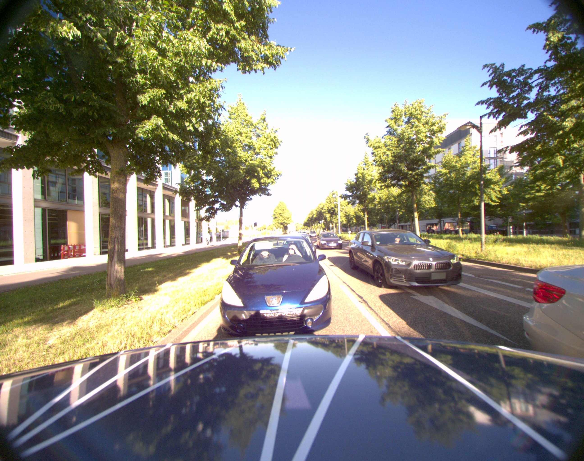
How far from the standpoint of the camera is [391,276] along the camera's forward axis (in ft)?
14.9

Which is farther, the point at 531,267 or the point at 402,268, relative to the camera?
the point at 531,267

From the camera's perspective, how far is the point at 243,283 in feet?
10.7

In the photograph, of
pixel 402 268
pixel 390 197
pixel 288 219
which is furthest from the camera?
pixel 288 219

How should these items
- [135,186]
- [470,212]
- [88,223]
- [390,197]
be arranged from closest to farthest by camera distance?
[88,223] < [135,186] < [470,212] < [390,197]

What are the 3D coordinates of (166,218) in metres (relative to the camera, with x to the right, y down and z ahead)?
(-16.21, -1.85, 26.19)

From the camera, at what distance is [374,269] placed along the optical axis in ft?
18.5

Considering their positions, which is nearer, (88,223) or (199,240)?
(88,223)

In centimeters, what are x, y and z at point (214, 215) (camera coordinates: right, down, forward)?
(-543, -121, 1416)

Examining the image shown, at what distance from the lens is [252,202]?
15599 mm

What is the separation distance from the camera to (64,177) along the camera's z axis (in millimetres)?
5059

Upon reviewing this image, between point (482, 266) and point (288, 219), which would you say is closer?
point (482, 266)

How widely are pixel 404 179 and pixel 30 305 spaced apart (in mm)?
18539

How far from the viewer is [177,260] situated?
504 inches

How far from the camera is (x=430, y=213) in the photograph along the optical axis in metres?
43.7

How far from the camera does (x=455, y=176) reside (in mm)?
22715

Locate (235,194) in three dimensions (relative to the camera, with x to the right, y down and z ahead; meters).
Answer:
(-4.22, -2.80, 15.10)

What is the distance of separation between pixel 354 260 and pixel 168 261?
12.0 m

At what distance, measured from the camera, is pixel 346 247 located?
18539mm

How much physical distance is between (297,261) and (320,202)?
61.5 metres

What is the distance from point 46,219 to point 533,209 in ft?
159

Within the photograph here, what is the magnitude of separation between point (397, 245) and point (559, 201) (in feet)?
96.6

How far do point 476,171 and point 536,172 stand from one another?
8.72m
